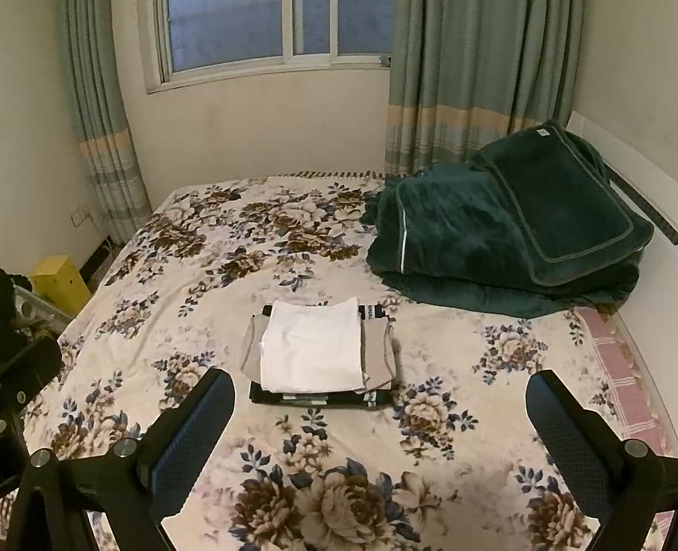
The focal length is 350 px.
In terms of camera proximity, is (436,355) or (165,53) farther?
(165,53)

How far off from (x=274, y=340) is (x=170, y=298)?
1.702 feet

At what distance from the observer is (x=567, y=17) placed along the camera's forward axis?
99.3 centimetres

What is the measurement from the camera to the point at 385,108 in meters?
1.554

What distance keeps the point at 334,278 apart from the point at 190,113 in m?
1.316

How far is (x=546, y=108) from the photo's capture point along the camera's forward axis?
4.275ft

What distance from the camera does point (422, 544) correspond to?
53.7cm

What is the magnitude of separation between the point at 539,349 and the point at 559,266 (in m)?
0.235

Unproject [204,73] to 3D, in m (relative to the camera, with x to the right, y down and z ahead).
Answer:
(-0.762, -1.068, 1.600)

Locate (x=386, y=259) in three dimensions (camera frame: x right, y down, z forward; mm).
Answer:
(140, -48, 1043)

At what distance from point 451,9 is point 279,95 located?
2.969ft

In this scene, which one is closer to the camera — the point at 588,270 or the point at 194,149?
the point at 588,270

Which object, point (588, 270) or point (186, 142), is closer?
point (588, 270)

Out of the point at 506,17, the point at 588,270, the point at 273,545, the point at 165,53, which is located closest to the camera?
the point at 273,545

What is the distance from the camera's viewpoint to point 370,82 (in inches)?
58.68

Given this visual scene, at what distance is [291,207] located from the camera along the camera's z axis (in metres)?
1.417

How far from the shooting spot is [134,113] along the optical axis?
166.0 centimetres

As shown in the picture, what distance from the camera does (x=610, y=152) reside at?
100.5 centimetres

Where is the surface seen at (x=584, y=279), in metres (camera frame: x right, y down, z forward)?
(0.703, 0.017, 0.853)

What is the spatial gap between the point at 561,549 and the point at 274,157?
6.352ft

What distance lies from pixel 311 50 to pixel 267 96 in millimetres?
322

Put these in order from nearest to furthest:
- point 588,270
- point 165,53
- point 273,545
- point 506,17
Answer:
point 273,545, point 588,270, point 506,17, point 165,53

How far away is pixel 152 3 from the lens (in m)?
1.273
